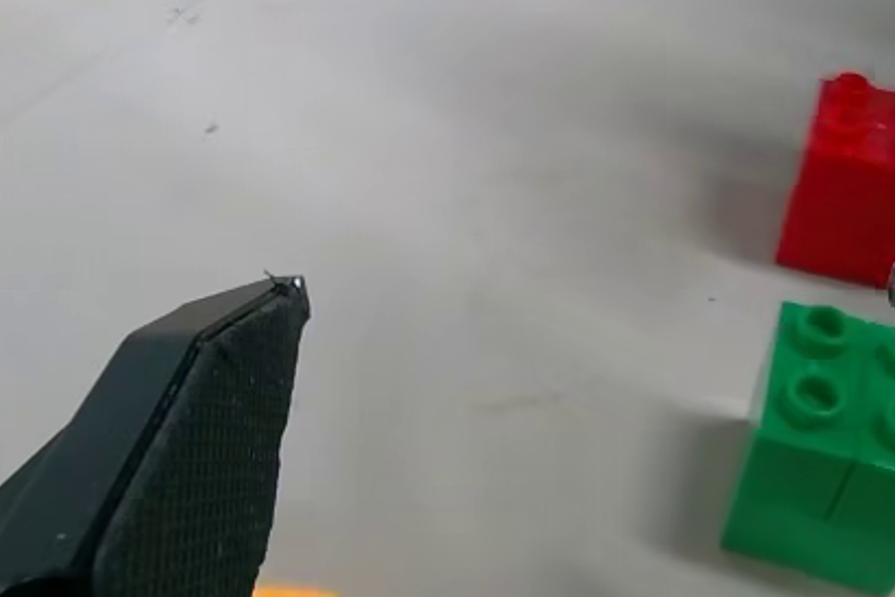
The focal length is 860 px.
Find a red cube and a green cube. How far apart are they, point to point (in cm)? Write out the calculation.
Red cube: at (872, 173), depth ~ 19.5 cm
Green cube: at (843, 482), depth ~ 13.9 cm
Difference across the image ~ 6.2 cm
Depth difference = 19.5 - 13.9 = 5.6 cm
Straight-line distance = sqrt(difference across the image**2 + depth difference**2) = sqrt(6.2**2 + 5.6**2) = 8.4 cm
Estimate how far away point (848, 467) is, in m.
0.137
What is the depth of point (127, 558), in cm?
6.0
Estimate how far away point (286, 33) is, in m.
0.290
